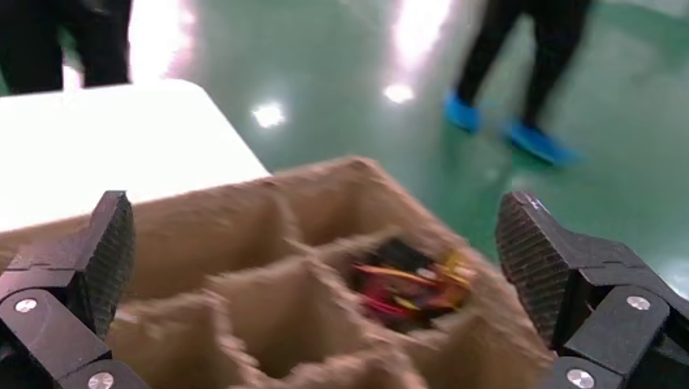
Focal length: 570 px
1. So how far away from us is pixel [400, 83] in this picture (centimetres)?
Around 272.2 centimetres.
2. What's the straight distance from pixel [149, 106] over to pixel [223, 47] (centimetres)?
Around 176.9 centimetres.
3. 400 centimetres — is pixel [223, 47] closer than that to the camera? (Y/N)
Y.
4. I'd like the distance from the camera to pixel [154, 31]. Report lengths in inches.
Around 105.0 inches.
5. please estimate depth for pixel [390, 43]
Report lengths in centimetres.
Around 307.0 centimetres.
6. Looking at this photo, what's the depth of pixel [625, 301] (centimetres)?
Around 10.3 centimetres.
